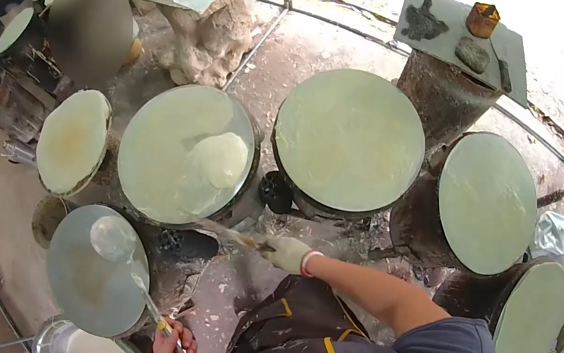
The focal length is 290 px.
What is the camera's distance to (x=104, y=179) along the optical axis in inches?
36.69

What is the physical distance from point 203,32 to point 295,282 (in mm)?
1340

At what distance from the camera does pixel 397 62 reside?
1.764 meters

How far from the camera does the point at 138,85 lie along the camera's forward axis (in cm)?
180.2

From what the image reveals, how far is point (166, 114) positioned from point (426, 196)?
0.792 metres

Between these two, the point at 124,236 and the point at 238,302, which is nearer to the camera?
the point at 124,236

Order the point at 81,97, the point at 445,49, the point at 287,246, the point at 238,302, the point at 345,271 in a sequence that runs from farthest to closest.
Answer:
the point at 238,302 → the point at 81,97 → the point at 445,49 → the point at 287,246 → the point at 345,271

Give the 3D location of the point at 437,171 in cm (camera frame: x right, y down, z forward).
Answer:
(43.3, -0.4, 71.1)

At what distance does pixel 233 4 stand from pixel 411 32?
3.541ft

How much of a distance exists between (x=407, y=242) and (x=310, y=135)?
1.910ft

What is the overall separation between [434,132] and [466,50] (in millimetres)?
389

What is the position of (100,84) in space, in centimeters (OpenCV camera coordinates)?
(-143.8, -70.9, 185.3)

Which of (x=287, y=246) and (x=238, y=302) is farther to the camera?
(x=238, y=302)

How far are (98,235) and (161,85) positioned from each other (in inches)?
64.04

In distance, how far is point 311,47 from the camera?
5.920 feet

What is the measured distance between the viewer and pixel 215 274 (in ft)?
4.696

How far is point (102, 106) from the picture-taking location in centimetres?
77.5

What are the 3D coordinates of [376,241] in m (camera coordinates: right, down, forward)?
(0.513, 0.356, 1.456)

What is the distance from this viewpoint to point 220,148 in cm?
70.3

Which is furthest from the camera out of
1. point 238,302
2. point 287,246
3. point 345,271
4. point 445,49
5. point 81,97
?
point 238,302

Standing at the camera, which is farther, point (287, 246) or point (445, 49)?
point (445, 49)

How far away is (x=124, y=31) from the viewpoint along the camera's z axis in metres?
1.527

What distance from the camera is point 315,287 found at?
0.687 meters
